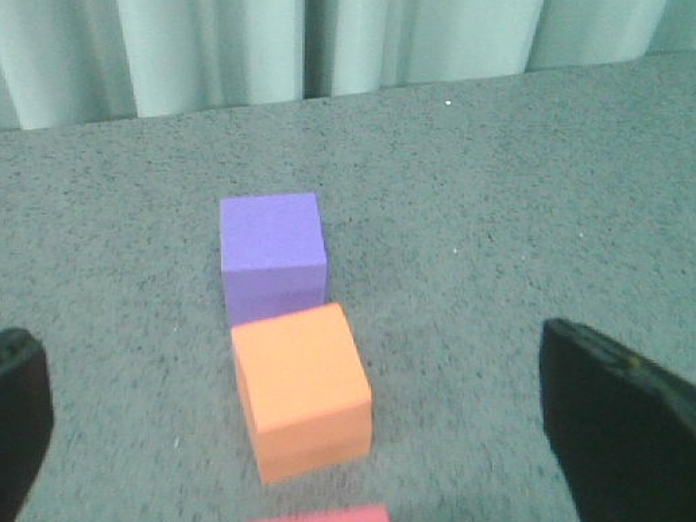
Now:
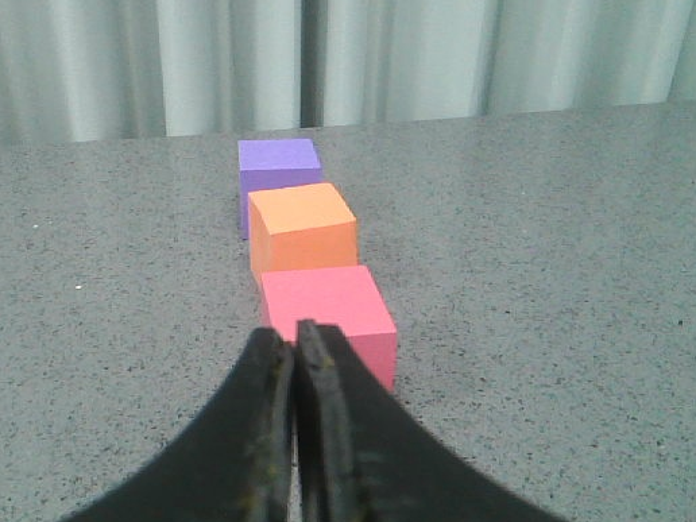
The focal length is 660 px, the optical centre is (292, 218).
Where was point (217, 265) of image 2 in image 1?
[197, 382]
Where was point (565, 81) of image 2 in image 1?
[642, 22]
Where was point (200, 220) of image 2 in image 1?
[176, 291]
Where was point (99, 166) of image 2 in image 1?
[52, 182]
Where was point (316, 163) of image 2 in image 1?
[321, 254]
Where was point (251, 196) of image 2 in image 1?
[234, 336]
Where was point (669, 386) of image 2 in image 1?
out of view
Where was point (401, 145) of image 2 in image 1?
[428, 135]
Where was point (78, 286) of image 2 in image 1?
hidden
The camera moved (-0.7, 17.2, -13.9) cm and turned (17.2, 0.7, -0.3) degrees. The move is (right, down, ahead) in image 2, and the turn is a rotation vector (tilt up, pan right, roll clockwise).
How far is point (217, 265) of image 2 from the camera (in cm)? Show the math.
Same point in image 1: (197, 382)
Lens distortion: small
Without the rotation = (197, 382) rotated by (-17.2, -0.7, 0.3) degrees = (174, 617)
Shift in y = 617 - 265 = 352 px
Pixels from centre = 617 - 218 = 399 px
Depth = (focal length * move down - pixels from centre * move ahead) / shift = (660 * 17.2 - 399 * (-13.9)) / 352 = (11352 - (-5546.1)) / 352 = 16898.1 / 352 = 48.0 cm
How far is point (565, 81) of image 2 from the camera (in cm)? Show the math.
Same point in image 1: (642, 22)
Lens distortion: small
Without the rotation = (642, 22) rotated by (-17.2, -0.7, 0.3) degrees = (618, 228)
Shift in y = 228 - 81 = 147 px
Pixels from centre = 228 - 218 = 10 px
Depth = (focal length * move down - pixels from centre * move ahead) / shift = (660 * 17.2 - 10 * (-13.9)) / 147 = (11352 - (-139)) / 147 = 11491 / 147 = 78.2 cm
